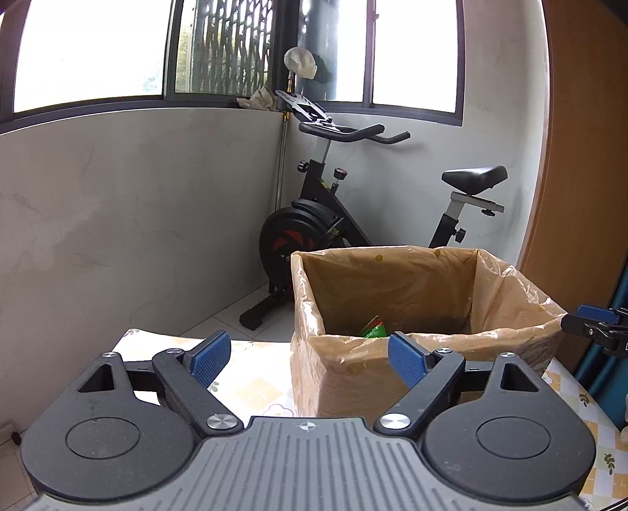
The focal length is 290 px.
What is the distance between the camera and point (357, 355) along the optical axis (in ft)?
0.59

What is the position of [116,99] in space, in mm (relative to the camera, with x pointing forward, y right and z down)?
(687, -657, -550)

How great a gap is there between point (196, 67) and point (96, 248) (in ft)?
2.61

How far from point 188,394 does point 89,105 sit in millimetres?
1012

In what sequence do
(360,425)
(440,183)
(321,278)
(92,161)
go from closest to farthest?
(360,425) < (321,278) < (92,161) < (440,183)

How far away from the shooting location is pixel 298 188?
1262mm

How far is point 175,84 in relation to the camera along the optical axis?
0.83 meters

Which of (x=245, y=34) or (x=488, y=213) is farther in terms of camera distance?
(x=245, y=34)

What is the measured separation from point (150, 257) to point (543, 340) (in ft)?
3.35

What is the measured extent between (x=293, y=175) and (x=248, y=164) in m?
0.22

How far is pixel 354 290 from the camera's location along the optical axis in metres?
0.33

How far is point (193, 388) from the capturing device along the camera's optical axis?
64 millimetres

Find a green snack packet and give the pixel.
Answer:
[374, 328]

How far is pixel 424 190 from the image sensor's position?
101.5 centimetres

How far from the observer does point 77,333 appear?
687 millimetres

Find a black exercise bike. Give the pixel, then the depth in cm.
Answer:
(333, 220), 103.1 cm

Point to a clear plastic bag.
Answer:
[411,283]

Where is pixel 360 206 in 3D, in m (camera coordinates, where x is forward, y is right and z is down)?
(1.182, 0.197, -0.241)

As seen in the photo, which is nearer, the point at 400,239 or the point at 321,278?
the point at 321,278

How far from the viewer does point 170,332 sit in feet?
3.35
